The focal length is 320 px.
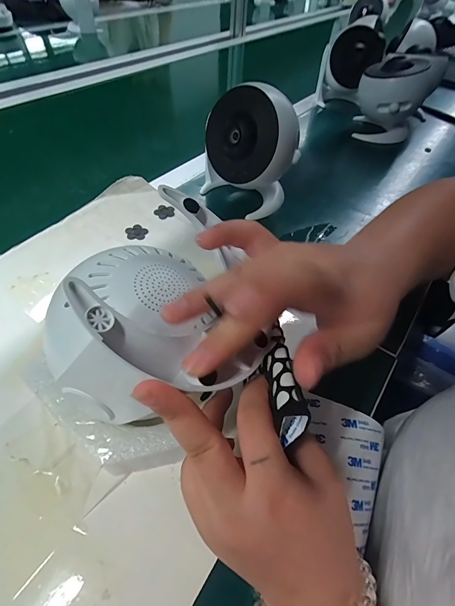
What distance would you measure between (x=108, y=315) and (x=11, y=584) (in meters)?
0.179

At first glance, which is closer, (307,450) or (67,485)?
(307,450)

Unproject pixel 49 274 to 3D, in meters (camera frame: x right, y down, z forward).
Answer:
(-0.189, -0.030, 0.341)

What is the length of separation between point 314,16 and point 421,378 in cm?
158.0

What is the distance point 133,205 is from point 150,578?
38.3 cm

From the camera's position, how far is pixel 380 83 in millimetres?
556

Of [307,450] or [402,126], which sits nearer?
[307,450]

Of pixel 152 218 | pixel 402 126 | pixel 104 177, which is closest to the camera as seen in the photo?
pixel 152 218

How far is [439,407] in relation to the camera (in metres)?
0.239

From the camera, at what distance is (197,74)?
1201 millimetres

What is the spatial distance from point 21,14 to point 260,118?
130.0 cm

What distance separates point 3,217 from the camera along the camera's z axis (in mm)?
407

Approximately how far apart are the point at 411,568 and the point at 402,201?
27.4cm

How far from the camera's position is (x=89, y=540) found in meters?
0.198

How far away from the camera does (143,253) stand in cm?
19.9

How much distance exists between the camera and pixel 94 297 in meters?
0.139

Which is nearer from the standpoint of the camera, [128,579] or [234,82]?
[128,579]

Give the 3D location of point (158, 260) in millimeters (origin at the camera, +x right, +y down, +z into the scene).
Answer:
(-42, -26, 196)

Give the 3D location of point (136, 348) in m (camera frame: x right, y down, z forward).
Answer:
(-0.041, 0.020, 0.145)

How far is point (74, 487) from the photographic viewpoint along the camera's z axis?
8.43 inches

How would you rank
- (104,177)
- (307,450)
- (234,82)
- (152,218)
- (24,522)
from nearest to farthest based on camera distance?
(307,450) < (24,522) < (152,218) < (104,177) < (234,82)

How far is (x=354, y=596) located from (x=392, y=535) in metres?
0.079

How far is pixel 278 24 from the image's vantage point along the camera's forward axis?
1223 millimetres
